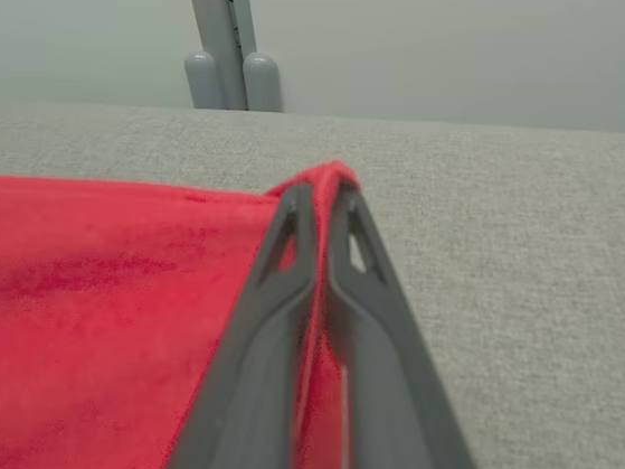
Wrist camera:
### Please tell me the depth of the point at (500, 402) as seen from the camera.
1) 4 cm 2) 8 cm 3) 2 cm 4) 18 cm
4

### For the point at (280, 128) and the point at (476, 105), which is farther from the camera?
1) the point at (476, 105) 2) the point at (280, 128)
1

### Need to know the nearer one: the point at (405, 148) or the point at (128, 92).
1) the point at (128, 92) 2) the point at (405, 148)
2

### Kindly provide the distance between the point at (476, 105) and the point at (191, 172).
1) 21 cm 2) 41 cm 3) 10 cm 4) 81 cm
2

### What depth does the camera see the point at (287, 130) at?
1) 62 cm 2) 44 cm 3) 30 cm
3

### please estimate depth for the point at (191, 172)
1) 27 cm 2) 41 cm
1

